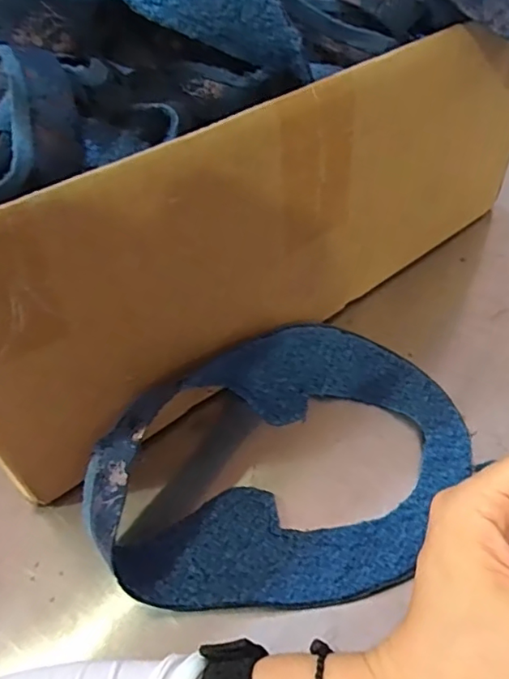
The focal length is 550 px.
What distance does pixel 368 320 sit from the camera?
1.516ft

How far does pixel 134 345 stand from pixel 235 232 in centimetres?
9.0

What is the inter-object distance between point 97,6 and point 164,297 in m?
0.162

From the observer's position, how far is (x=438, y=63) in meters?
0.357

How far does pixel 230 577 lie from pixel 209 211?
0.679ft

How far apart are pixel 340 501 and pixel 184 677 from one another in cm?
15.9

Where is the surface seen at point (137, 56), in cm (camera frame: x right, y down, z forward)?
(-7.9, -19.2, 36.9)

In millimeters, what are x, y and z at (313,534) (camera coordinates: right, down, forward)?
(35, 116, 324)

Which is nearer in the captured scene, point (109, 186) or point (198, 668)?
point (198, 668)

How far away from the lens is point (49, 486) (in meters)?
0.342

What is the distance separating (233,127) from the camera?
0.282m

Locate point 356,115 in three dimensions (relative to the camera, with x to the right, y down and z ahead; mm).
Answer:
(62, -137, 333)

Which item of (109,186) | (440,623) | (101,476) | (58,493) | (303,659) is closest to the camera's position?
(440,623)

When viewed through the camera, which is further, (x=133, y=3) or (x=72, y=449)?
(x=72, y=449)

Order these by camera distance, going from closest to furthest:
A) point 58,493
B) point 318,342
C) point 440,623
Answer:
point 440,623 → point 58,493 → point 318,342

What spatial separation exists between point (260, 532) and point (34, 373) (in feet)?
0.525

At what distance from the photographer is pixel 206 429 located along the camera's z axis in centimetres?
42.3

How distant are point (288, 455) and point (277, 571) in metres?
0.083

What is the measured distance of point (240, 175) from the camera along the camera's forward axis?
0.974ft

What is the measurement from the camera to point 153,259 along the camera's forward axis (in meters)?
0.295

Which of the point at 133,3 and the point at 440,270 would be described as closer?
the point at 133,3

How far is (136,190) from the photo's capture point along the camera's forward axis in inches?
10.19

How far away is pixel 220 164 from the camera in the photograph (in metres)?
0.285
